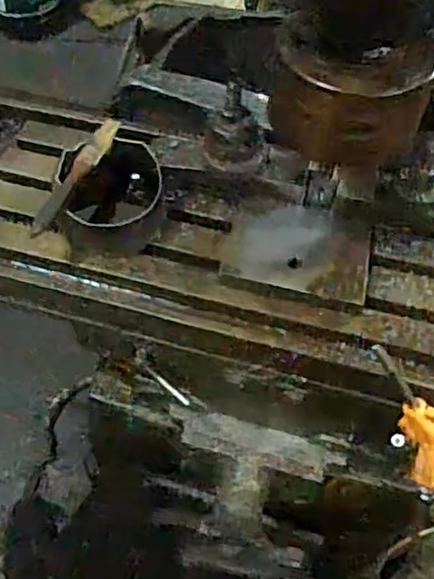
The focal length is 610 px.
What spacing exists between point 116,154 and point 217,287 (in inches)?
6.37

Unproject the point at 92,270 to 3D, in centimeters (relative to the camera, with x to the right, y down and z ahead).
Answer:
(-11.8, -1.8, 57.3)

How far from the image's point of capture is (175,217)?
61.1cm

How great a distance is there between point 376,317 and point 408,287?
2.18 inches

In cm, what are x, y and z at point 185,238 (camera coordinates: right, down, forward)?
(-3.1, -4.9, 59.3)

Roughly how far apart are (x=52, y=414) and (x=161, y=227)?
91.0 cm

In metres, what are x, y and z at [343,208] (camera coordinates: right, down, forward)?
(0.118, -0.077, 0.586)

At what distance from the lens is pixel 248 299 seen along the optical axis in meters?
0.564

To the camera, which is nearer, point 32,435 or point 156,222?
point 156,222

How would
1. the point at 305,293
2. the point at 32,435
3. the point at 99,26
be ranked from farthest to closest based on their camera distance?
the point at 99,26
the point at 32,435
the point at 305,293

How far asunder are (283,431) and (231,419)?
57mm

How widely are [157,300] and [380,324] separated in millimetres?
198

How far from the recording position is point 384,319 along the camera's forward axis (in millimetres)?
554

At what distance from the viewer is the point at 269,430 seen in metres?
0.681

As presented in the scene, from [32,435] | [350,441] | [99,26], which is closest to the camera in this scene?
[350,441]

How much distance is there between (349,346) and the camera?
556mm

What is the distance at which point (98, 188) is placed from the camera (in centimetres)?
57.5

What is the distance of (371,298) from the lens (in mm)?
572

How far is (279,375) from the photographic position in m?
0.571

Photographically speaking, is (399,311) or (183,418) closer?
(399,311)

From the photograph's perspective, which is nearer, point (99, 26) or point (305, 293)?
point (305, 293)

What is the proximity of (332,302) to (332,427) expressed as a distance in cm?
16.7

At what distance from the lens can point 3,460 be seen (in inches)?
50.93
